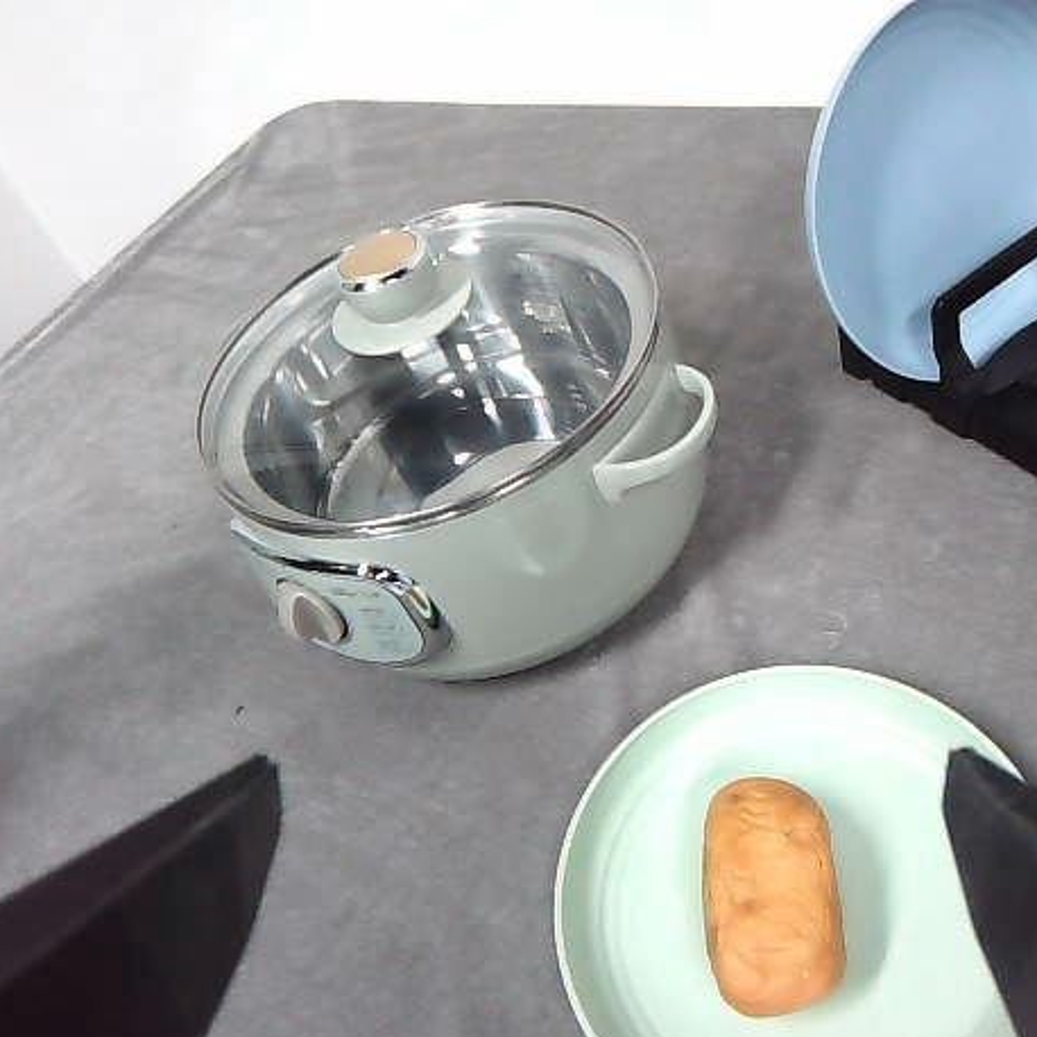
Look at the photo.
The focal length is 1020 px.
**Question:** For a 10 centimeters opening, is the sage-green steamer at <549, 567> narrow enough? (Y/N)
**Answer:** N

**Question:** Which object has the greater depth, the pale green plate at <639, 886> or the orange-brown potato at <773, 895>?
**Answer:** pale green plate

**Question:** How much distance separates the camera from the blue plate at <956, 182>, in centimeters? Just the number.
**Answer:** 56.1

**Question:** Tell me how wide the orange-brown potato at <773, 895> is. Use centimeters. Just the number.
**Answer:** 4.9

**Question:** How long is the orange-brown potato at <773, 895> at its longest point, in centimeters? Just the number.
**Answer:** 8.5

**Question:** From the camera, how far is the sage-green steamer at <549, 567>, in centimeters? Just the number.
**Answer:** 46.1

